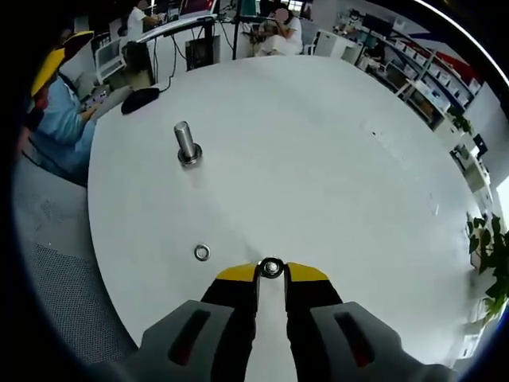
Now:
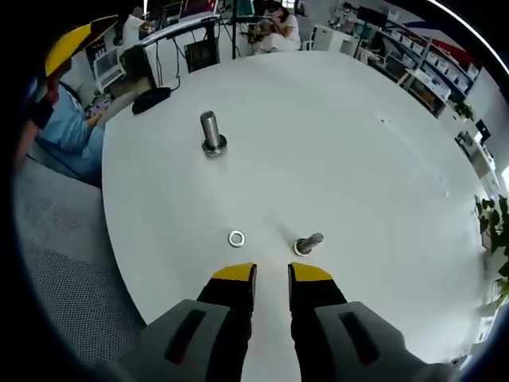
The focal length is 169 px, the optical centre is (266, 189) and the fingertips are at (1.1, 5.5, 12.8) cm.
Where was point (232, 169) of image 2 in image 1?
[205, 180]
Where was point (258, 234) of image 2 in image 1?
[225, 248]
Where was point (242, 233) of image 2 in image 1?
[208, 247]
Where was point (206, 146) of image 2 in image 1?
[182, 156]
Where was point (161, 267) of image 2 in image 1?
[137, 274]
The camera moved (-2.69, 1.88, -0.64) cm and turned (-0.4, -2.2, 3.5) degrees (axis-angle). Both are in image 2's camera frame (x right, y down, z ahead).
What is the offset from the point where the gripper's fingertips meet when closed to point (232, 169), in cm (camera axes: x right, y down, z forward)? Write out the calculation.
In image 1: (205, 180)
Lens distortion: too large to triangulate
Estimated depth: about 22.4 cm
Right of the camera: about -4.6 cm
Down from the camera: about -2.8 cm
From the fingertips = (right, down, depth) - fingertips = (-4.6, -2.8, 22.4) - (1.1, 5.5, 12.8) = (-5.7, -8.3, 9.6) cm
Between the fingers? no
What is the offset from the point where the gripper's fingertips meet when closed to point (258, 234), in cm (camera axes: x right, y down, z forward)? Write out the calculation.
In image 1: (225, 248)
Lens distortion: too large to triangulate
Estimated depth: about 18.5 cm
Right of the camera = (x - centre x) * depth / focal length = (258 - 266) * 18.5 / 169 = -0.9 cm
Down from the camera = (y - centre y) * depth / focal length = (234 - 189) * 18.5 / 169 = 4.9 cm
From the fingertips = (right, down, depth) - fingertips = (-0.9, 4.9, 18.5) - (1.1, 5.5, 12.8) = (-2.0, -0.6, 5.7) cm
Between the fingers? no
